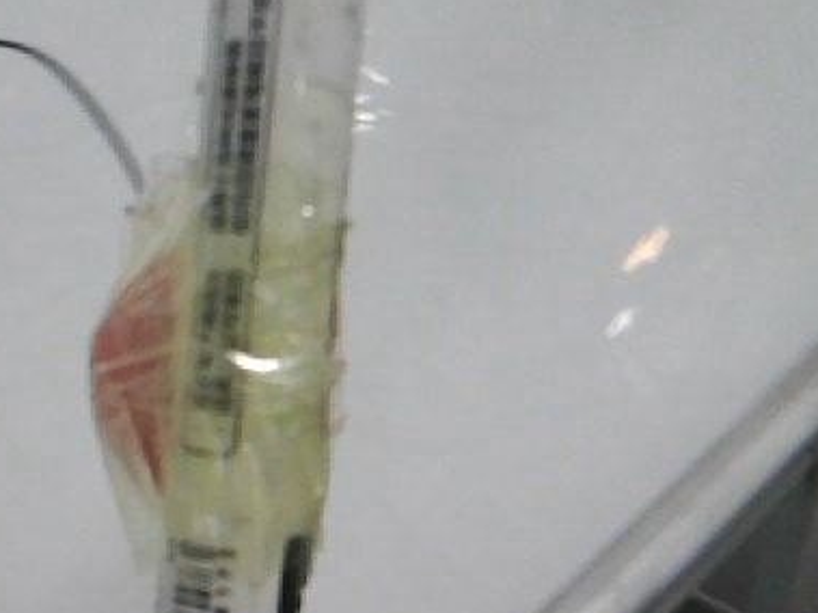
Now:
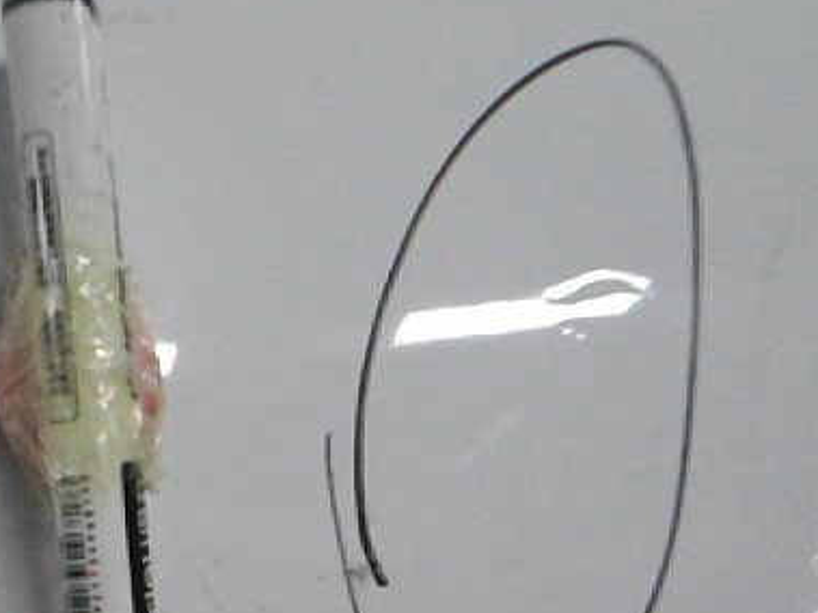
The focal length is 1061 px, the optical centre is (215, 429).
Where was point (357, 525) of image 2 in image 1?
out of view
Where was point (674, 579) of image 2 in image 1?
hidden
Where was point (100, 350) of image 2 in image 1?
moved
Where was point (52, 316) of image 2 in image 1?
moved
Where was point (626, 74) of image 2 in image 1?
[20, 69]
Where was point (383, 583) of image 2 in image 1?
out of view
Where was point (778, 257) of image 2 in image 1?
hidden
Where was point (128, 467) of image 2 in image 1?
moved
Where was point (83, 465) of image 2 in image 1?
moved
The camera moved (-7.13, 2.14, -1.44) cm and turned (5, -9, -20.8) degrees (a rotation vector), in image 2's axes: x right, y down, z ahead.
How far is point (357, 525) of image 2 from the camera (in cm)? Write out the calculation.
In image 1: out of view, so can't triangulate
Depth by eye ≈ 21.5 cm
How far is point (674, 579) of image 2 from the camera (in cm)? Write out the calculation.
In image 1: hidden, so can't triangulate
Depth by eye ≈ 24.3 cm
